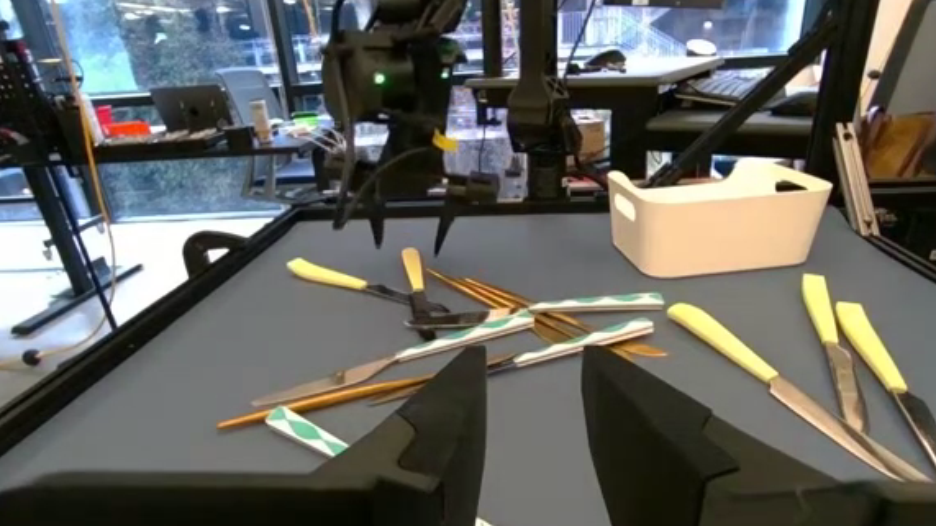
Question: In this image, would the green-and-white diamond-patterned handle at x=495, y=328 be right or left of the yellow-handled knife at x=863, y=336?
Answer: left

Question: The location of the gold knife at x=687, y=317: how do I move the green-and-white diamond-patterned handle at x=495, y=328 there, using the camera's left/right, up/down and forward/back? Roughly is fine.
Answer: right 16 cm, then up 1 cm, then back 1 cm

